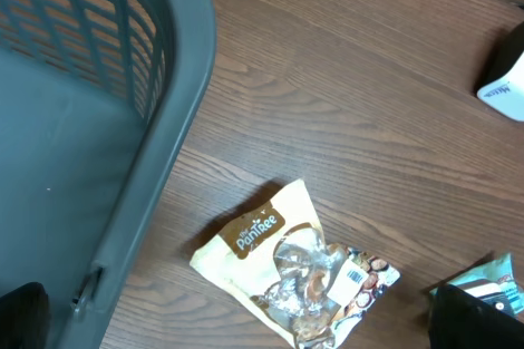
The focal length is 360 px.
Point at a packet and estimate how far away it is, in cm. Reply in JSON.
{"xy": [306, 282], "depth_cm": 41.7}
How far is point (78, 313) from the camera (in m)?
0.148
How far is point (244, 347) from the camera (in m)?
0.431
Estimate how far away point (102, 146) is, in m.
0.406
